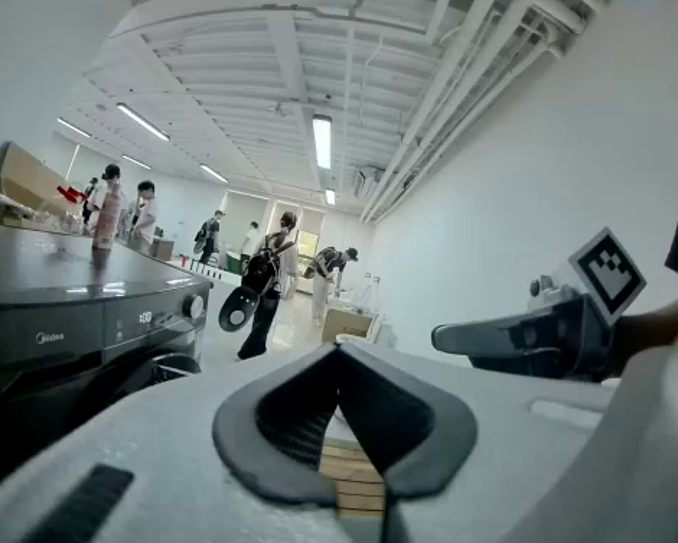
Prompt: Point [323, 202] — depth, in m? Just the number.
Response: 4.82

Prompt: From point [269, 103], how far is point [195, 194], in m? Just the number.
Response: 3.55

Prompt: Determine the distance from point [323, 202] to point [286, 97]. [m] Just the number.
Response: 2.91

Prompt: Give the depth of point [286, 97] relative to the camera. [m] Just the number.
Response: 1.95

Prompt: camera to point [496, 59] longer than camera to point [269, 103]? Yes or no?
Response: no

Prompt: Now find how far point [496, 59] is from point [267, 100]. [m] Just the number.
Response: 2.29

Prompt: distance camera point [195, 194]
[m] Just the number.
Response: 4.50

